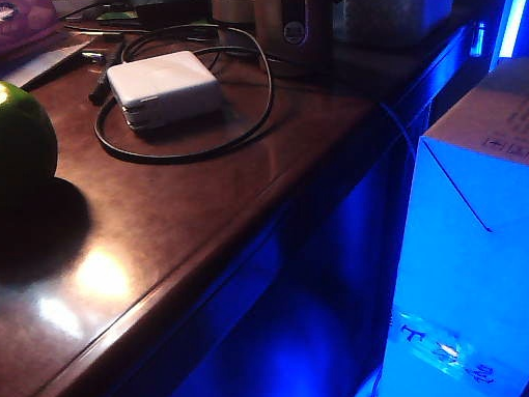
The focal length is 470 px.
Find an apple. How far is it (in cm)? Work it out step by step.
Position in the image: (3, 144)
Endpoints: (7, 83), (7, 199)
Apparent size = 199 - 83 = 116 px
Actual size ≈ 7.2 cm
Depth = focal length * actual size / apparent size = 470 * 7.2 / 116 = 29.2 cm
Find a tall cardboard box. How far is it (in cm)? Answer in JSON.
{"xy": [506, 287], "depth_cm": 32.4}
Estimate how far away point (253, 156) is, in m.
0.351
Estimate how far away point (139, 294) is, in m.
0.249
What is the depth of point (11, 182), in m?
0.288
